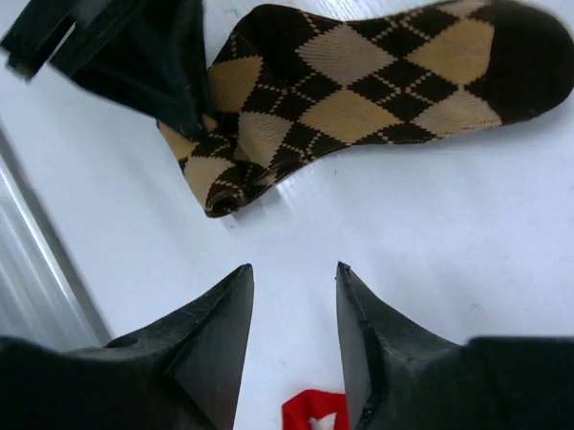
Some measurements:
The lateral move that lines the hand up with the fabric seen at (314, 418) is 0.01 meters right.
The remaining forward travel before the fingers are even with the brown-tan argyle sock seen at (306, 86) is 0.13 meters.
